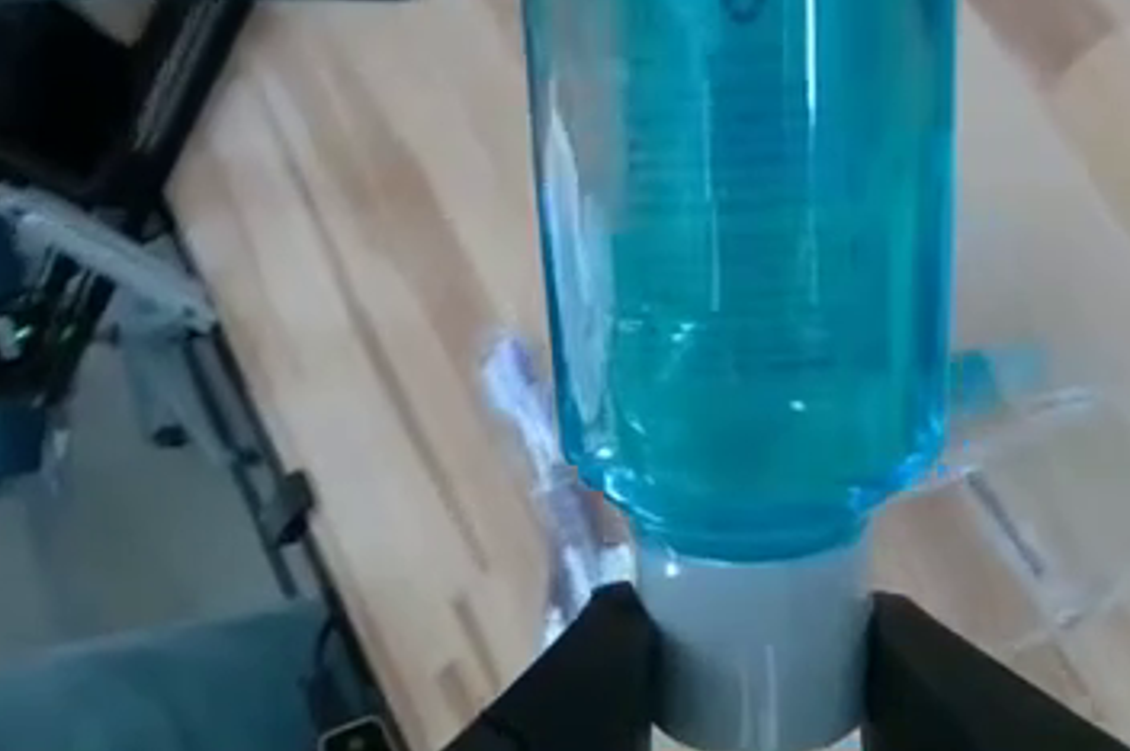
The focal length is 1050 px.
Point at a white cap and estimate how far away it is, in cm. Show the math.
Location: (759, 656)
Opposite edges: (660, 652), (866, 649)
Span in the image = sqrt((866 - 660)^2 + (652 - 649)^2) = 206 px
Physical span ≈ 1.9 cm
Depth = focal length * physical span / span in the image = 1050 * 1.9 / 206 = 9.7 cm
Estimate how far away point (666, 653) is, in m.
0.095
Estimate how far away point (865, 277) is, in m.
0.084
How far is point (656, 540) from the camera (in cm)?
9.2
